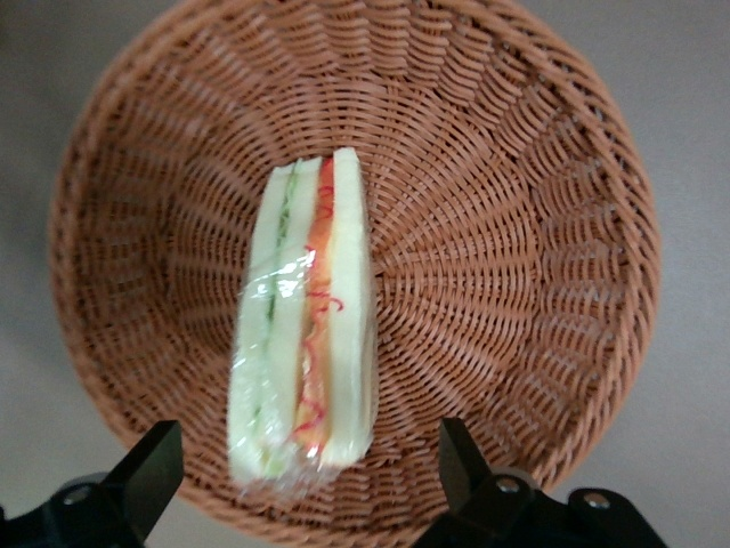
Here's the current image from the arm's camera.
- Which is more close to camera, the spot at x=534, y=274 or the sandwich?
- the sandwich
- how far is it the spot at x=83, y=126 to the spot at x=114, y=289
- 8.4 cm
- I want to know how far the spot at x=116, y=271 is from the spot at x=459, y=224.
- 18.8 cm
